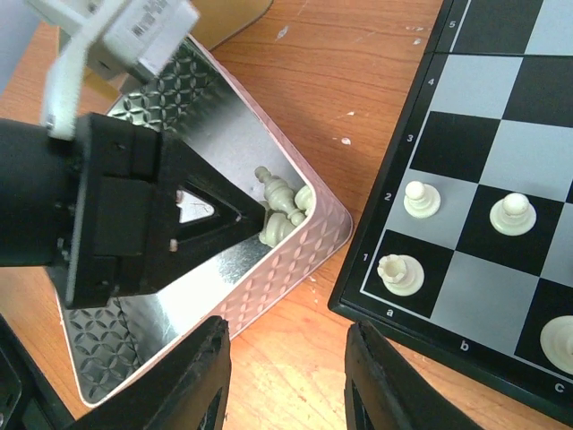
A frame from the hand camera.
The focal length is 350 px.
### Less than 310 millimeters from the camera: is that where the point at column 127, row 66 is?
Yes.

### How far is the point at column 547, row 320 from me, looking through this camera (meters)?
Around 0.130 meters.

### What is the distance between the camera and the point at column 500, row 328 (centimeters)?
Estimated at 13.6 centimeters.

